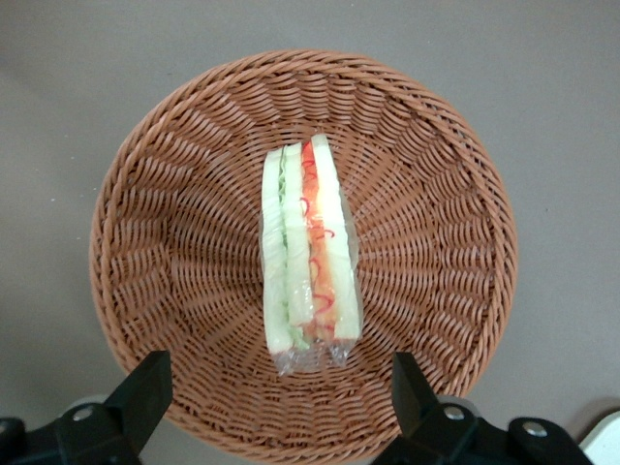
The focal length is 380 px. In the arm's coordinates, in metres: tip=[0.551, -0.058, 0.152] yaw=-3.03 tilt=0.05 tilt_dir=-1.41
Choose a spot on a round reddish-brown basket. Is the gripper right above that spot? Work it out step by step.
Round reddish-brown basket: pixel (177, 278)
Where the gripper would land: (287, 341)
Error right in the picture ≈ -0.096 m
Error up in the picture ≈ 0.004 m
Picture right, in the arm's axes = (cos(yaw), sin(yaw)) = (cos(-3.03), sin(-3.03)) = (-0.994, -0.111)
Picture up, in the arm's axes = (-sin(yaw), cos(yaw)) = (0.111, -0.994)
Move = error right × picture right + error up × picture up = -0.096 × (-0.994, -0.111) + 0.004 × (0.111, -0.994) = (0.096, 0.007) m
New position = tip + move = (0.551, -0.058) + (0.096, 0.007) = (0.647, -0.051) m
Length of the move = √(0.096² + 0.007²) = 0.096 m
Lined up (within 0.02 m)? 0.096 ≥ 0.02, so no
